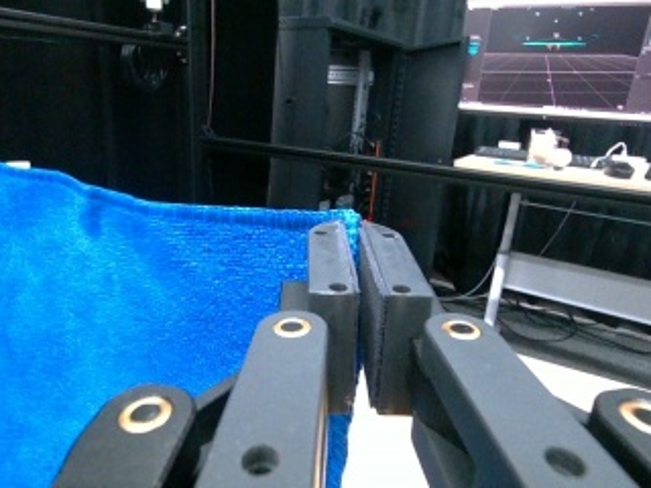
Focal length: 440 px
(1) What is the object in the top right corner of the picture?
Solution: It is a screen showing a grid on a dark background.
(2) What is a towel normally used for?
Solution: Drying or wiping things.
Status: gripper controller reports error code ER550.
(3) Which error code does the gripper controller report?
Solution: ER550
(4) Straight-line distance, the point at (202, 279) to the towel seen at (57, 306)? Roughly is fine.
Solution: Around 7 centimeters.
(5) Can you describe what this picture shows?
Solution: A dark robot gripper is holding or touching the edge of a blue cloth, with a dark cabinet, a desk and a screen in the background.
